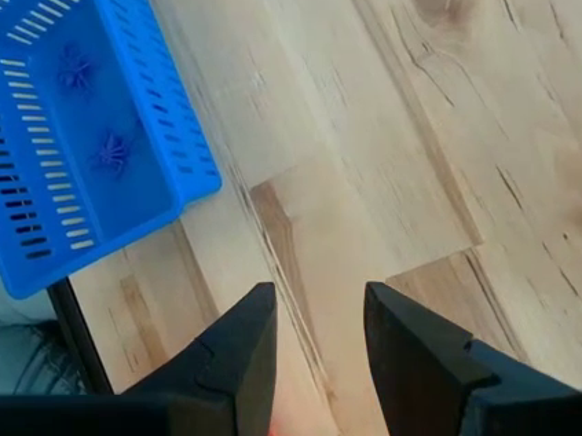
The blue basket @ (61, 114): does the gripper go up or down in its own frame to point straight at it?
The gripper should go up.
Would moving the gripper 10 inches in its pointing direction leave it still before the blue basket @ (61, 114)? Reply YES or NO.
NO
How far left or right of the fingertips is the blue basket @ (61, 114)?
From here, 141 millimetres to the left.
